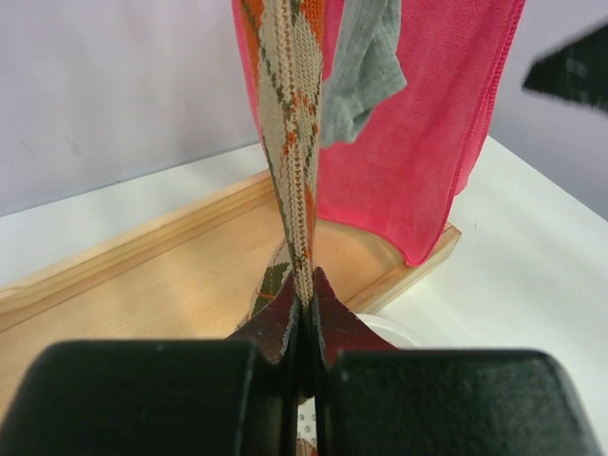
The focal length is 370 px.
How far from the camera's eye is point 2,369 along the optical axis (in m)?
0.367

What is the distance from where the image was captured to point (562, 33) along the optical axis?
0.580 m

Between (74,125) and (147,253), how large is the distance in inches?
8.20

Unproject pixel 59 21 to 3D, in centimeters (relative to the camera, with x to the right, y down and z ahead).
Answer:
(-28.1, -23.4, 41.3)

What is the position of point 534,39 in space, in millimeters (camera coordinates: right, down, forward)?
(378, -319, 618)

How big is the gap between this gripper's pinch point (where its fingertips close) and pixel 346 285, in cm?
31.4

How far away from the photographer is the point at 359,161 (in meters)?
0.407

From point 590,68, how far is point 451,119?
210 mm

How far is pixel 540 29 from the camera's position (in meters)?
0.603

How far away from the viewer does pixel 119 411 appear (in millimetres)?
31

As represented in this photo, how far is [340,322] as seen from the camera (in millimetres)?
94

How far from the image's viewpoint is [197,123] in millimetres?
580

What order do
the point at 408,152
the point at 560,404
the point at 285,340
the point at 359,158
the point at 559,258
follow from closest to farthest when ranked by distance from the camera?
the point at 560,404 < the point at 285,340 < the point at 408,152 < the point at 359,158 < the point at 559,258

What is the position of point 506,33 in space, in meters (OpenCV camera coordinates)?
(0.143, -0.142, 0.267)

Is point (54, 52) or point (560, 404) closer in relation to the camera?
point (560, 404)

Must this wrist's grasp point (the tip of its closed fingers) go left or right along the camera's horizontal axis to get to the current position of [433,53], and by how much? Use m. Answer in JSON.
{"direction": "right", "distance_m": 0.103}

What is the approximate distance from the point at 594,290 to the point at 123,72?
0.675 meters

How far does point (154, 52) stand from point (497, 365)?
557 millimetres

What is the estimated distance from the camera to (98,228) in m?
0.498

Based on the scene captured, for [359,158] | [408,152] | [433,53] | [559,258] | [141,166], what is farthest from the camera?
[141,166]

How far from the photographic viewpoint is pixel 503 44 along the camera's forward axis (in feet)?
0.891

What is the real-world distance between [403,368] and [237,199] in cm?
47.8

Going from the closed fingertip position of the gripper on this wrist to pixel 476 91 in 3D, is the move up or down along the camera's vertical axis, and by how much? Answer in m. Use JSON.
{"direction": "up", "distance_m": 0.133}

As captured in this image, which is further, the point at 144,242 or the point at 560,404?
the point at 144,242

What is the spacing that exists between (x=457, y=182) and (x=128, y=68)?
1.415 ft

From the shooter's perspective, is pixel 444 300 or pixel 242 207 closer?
pixel 444 300

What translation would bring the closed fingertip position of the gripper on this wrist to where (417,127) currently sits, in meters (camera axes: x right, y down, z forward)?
(0.104, -0.115, 0.204)
